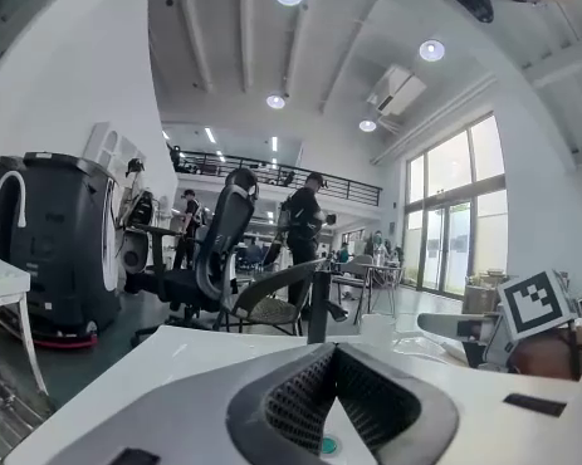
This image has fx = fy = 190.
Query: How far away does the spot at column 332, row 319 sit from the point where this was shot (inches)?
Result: 74.6 inches
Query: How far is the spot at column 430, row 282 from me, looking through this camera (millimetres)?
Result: 3947 millimetres
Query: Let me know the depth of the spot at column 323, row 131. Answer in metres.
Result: 6.055 metres
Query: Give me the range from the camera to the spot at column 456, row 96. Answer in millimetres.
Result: 2816 millimetres
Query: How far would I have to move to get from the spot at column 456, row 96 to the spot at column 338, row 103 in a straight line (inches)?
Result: 138.6 inches
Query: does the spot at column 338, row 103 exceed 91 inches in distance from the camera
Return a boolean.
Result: True
